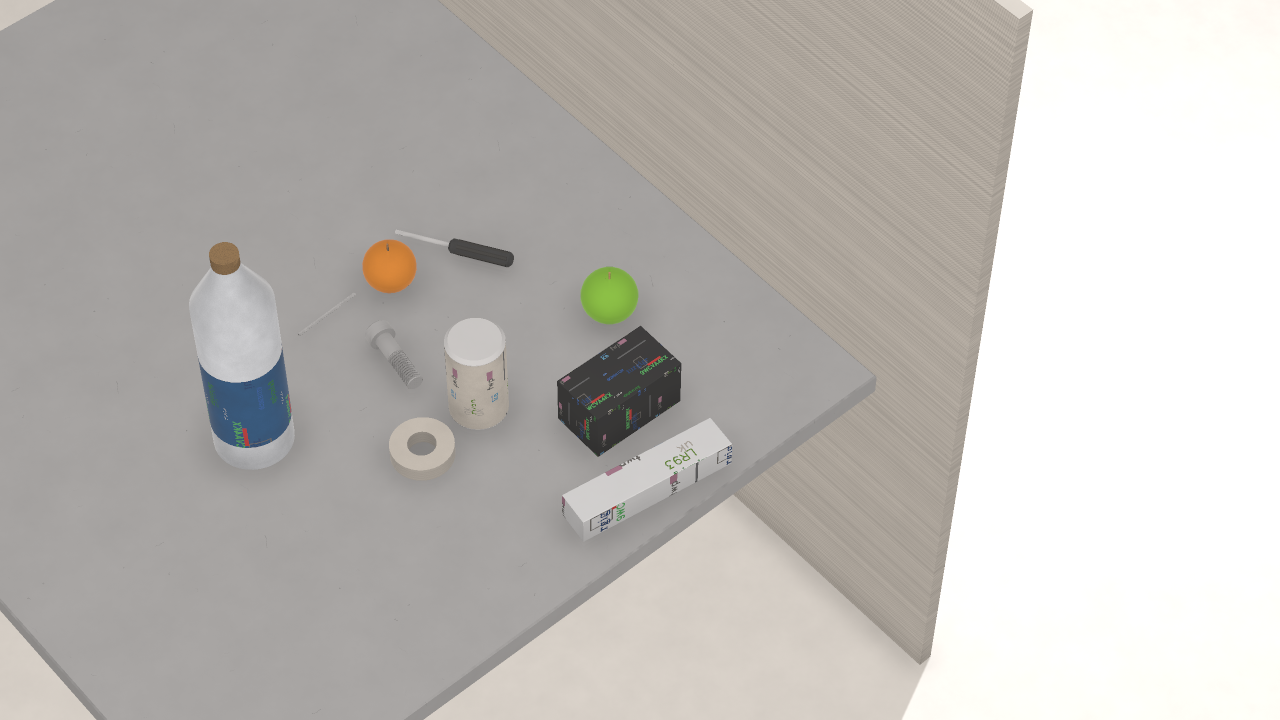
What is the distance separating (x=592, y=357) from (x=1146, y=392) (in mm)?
1260

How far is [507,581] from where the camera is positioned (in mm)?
3066

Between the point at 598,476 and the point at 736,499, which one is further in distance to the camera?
the point at 736,499

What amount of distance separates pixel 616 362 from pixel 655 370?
43 mm

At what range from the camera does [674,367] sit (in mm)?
3154

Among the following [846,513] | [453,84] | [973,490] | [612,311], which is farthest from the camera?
[973,490]

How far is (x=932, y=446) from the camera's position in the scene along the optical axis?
3.527m

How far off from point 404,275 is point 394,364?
0.370ft

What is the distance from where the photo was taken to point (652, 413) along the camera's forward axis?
3186 mm

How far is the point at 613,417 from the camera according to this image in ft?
10.274

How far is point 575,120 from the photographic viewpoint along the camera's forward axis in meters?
3.467

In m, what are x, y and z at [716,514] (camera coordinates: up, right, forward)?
(-0.213, 0.105, 4.022)

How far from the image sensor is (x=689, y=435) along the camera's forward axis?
3.138m

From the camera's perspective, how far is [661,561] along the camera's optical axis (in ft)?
13.038

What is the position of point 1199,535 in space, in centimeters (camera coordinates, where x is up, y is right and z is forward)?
(-24.1, 76.7, 400.6)

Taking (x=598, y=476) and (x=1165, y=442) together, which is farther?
(x=1165, y=442)

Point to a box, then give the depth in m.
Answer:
(646, 479), 3.102 m

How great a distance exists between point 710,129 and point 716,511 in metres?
0.693
